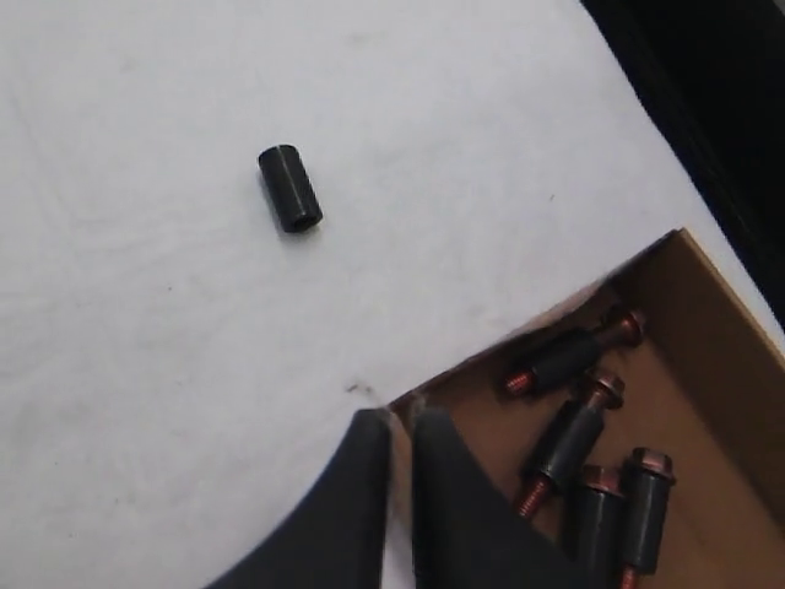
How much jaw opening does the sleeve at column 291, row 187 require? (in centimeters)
1.7 cm
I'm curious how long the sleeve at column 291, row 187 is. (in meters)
0.034 m
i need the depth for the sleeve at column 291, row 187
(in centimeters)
22.3 cm
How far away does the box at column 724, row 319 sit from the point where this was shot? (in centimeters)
22.7 cm
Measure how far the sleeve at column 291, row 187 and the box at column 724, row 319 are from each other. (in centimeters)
17.0 cm
